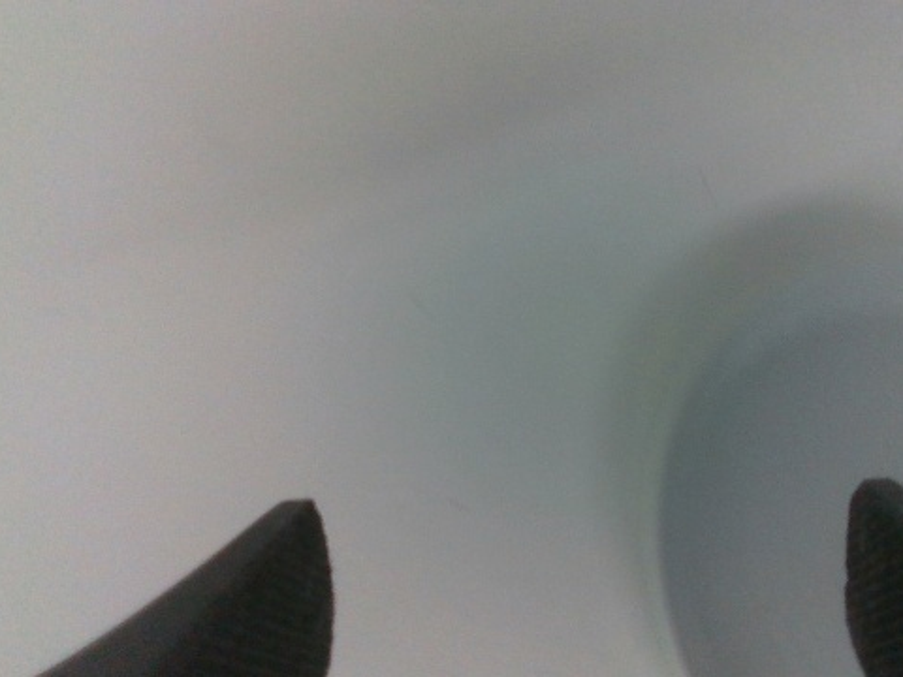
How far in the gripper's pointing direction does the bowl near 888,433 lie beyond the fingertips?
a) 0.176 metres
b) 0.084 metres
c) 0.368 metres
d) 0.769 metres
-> a
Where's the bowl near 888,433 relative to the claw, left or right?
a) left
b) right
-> b
